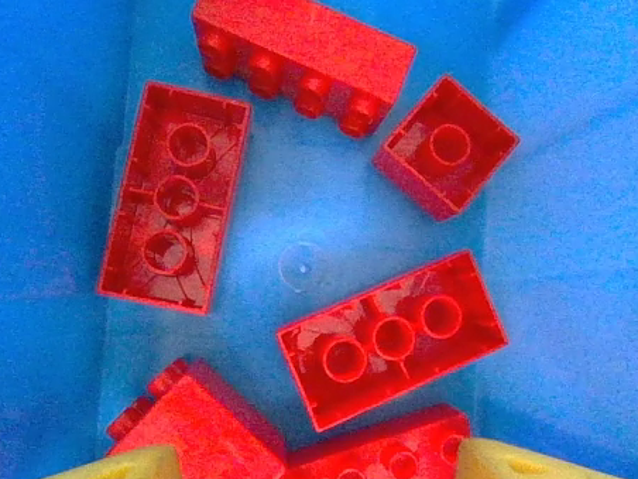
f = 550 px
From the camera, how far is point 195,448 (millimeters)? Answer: 141 millimeters
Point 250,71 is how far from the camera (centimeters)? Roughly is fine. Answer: 17 centimeters
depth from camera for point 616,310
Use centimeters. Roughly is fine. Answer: 13 centimeters
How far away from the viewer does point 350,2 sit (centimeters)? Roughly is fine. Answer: 20 centimeters
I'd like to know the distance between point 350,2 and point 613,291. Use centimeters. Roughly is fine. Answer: 13 centimeters
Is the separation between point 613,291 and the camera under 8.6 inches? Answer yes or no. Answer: yes
